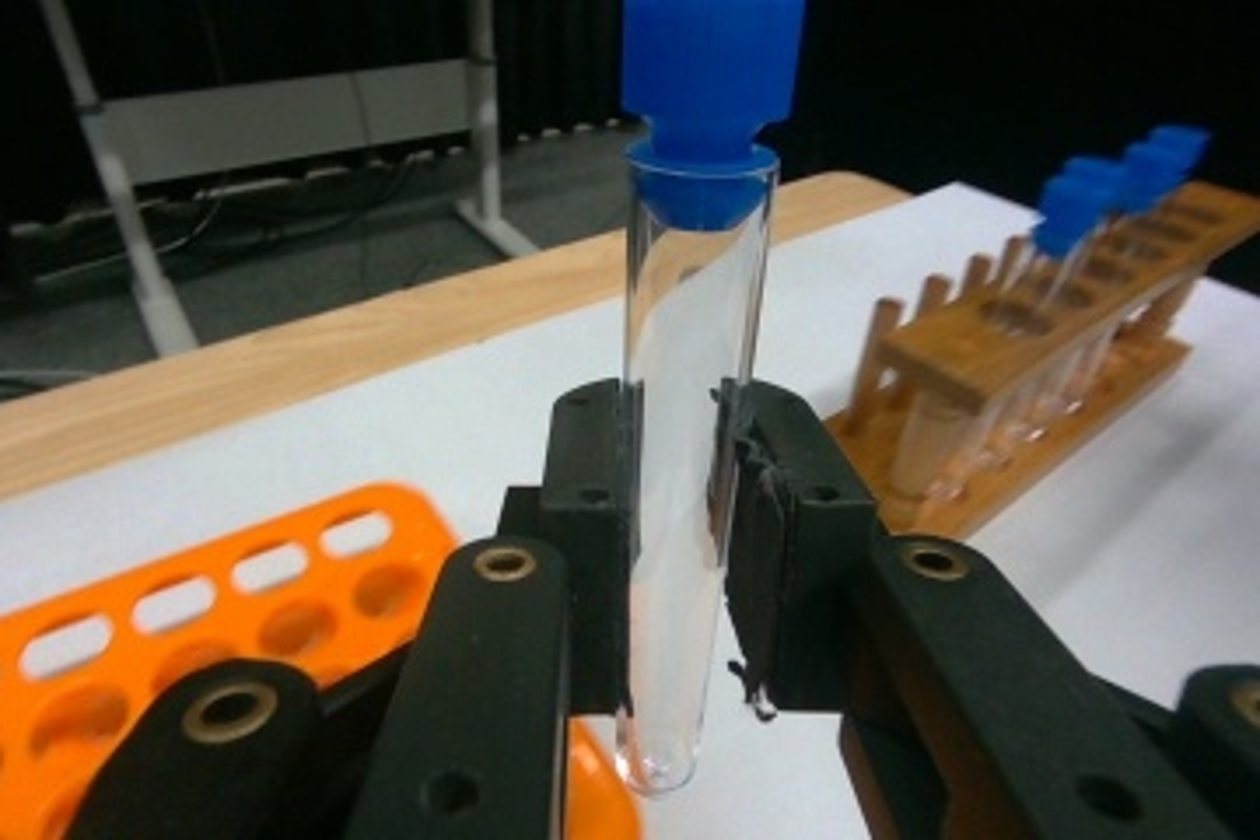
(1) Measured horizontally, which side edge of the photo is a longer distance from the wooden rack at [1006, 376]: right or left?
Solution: left
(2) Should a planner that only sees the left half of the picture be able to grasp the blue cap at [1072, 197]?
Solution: no
